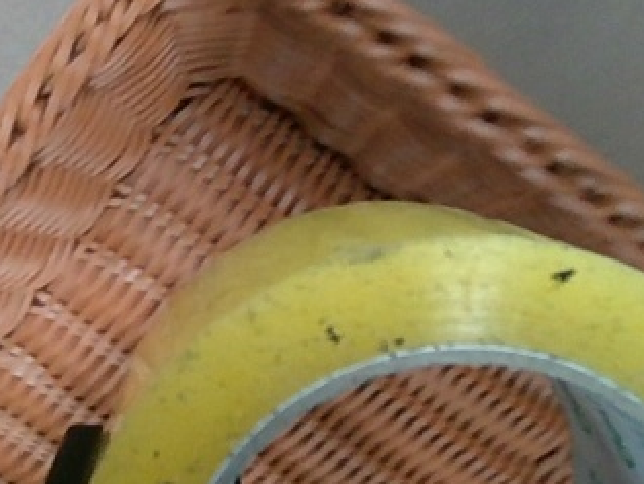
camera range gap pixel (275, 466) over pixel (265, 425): 175 mm
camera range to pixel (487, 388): 287 mm
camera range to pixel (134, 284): 256 mm
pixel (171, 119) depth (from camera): 245 mm
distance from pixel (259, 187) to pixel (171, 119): 36 mm
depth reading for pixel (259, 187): 256 mm
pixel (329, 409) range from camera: 279 mm
